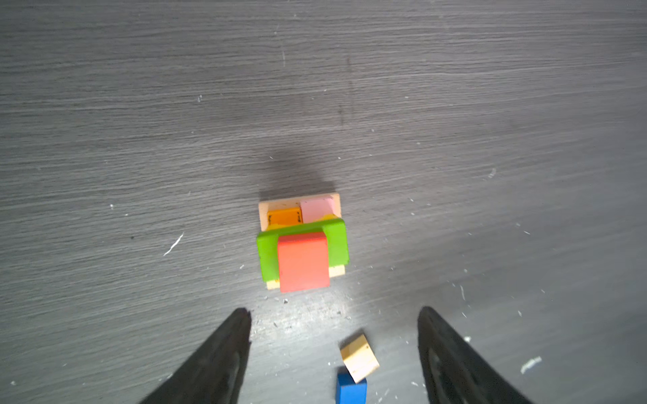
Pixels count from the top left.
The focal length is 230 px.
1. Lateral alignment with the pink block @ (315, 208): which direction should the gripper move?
Left
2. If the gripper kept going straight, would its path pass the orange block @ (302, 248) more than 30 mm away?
No
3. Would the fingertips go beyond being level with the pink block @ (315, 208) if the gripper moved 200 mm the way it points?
Yes
